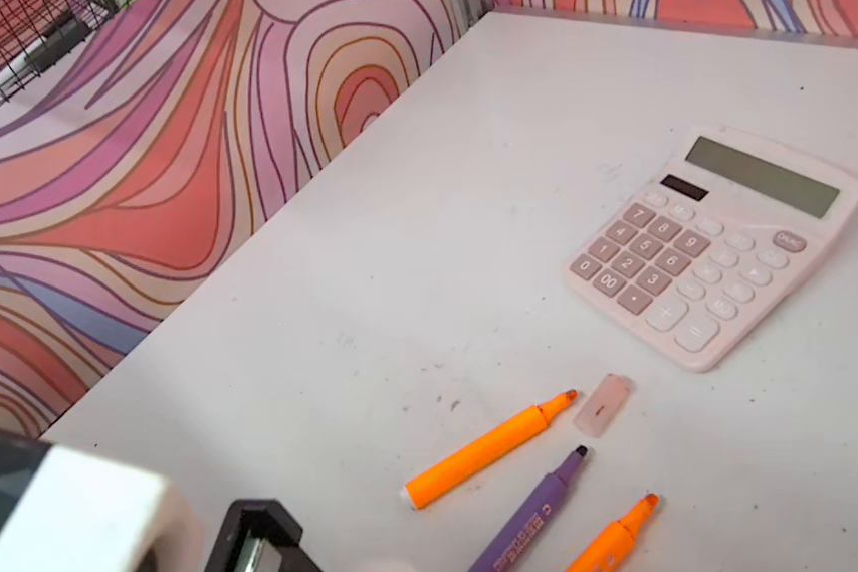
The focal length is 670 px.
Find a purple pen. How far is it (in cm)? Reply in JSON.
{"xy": [504, 550], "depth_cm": 36.6}
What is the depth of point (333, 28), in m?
0.744
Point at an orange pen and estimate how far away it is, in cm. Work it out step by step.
Pixel: (538, 416)
Edge pixels: (407, 500), (577, 394)
Size in the image = √((577 - 407)² + (500 - 394)²) = 200 px
Physical size ≈ 12.1 cm
Depth = focal length · physical size / size in the image = 670 · 12.1 / 200 = 40.5 cm
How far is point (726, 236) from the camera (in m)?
0.426
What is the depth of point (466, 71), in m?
0.728
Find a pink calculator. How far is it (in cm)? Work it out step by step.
Pixel: (718, 240)
Edge pixels: (636, 333), (791, 149)
Size in the image = √((791 - 636)² + (333 - 149)²) = 241 px
Physical size ≈ 15.0 cm
Depth = focal length · physical size / size in the image = 670 · 15.0 / 241 = 41.7 cm
